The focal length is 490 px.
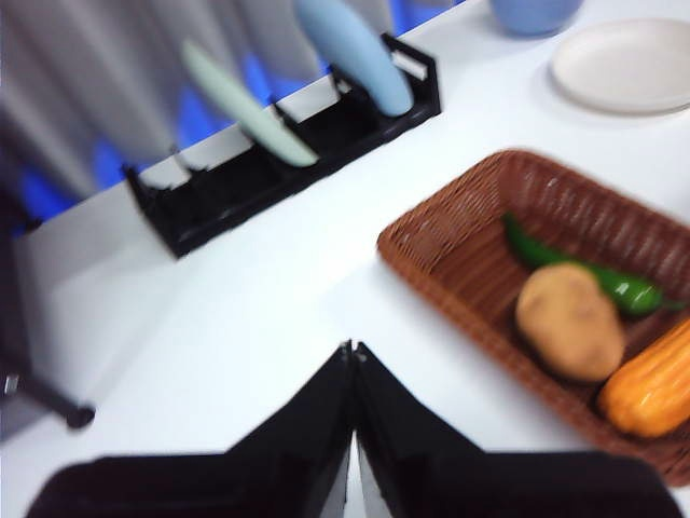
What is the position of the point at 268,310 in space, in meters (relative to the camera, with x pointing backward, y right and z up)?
(-0.506, -0.087, -0.052)

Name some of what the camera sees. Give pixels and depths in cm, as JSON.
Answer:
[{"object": "basket", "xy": [463, 233], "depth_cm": 49.7}, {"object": "tan potato", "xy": [568, 322], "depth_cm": 35.3}, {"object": "dark green cucumber", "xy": [604, 284], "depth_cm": 40.6}, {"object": "orange-yellow corn", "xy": [654, 379], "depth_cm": 32.3}]

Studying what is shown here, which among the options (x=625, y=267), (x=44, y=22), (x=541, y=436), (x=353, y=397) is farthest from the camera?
(x=44, y=22)

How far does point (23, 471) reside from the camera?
0.44 metres

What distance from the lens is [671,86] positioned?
0.59 meters

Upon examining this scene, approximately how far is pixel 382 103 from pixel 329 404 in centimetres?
55.7

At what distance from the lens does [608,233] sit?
44.4cm

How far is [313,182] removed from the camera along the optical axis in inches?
24.60

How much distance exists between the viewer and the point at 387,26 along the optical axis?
834 mm

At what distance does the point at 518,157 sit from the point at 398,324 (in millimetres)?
203

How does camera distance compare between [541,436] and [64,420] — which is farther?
[64,420]

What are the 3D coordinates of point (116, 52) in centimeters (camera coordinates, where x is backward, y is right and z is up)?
(-62.3, -29.9, 26.3)

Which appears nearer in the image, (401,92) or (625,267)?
(625,267)

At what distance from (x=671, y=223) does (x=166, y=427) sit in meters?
0.46

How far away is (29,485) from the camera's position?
43.2 centimetres

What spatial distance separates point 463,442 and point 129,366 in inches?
19.19

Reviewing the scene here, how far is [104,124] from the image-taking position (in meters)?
0.68

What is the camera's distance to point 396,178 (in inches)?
23.59
